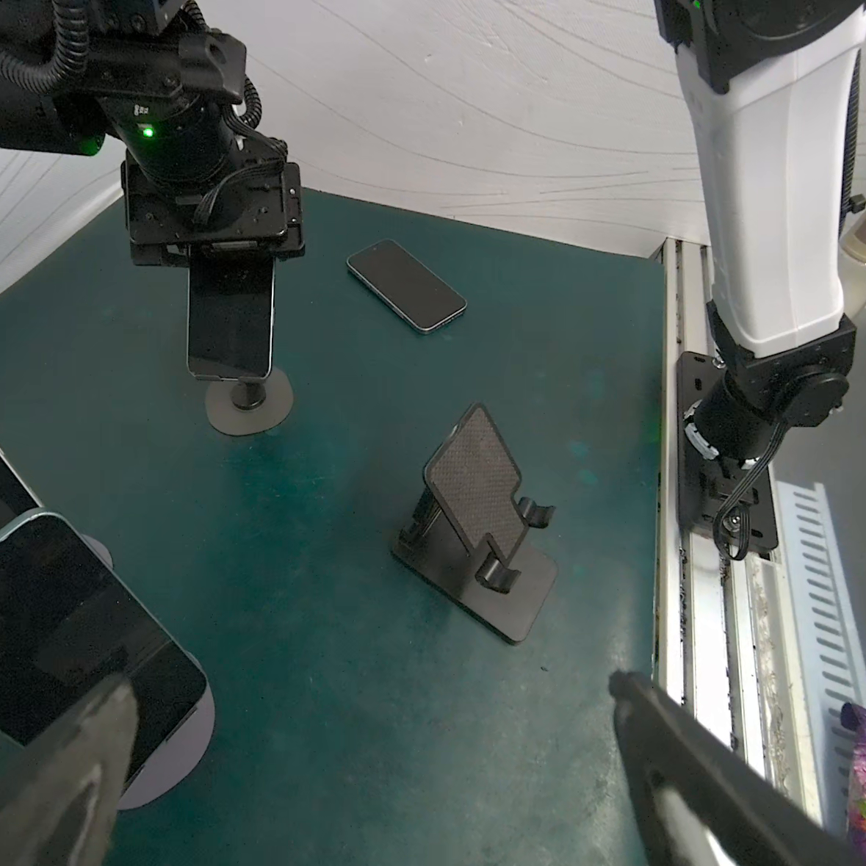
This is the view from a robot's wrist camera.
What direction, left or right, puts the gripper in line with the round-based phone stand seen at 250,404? Hmm, left.
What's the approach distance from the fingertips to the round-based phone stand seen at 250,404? 362 millimeters forward.
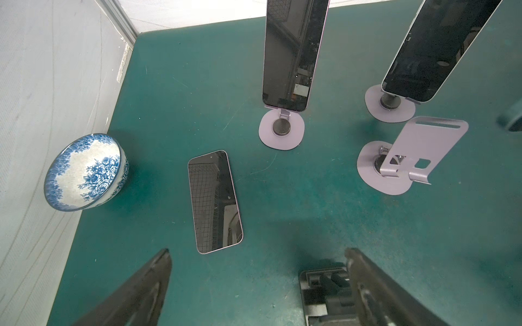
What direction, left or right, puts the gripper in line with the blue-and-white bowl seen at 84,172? Hmm, left.
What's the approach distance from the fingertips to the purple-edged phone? 166 millimeters forward.
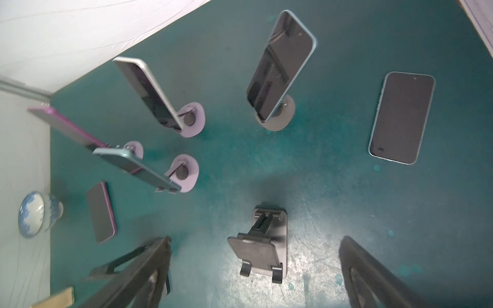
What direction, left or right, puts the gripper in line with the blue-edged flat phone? Hmm, right.
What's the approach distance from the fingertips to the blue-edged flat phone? 234 millimeters forward.
